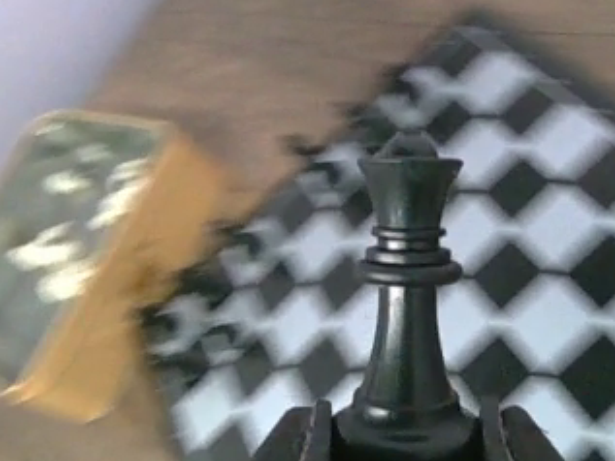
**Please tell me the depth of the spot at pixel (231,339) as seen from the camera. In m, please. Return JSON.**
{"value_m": 0.415}

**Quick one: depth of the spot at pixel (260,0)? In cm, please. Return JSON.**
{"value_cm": 60.6}

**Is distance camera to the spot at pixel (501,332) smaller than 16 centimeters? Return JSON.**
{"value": false}

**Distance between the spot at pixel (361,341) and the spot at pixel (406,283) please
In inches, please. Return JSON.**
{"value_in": 10.9}

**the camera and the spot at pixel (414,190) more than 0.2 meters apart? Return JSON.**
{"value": false}

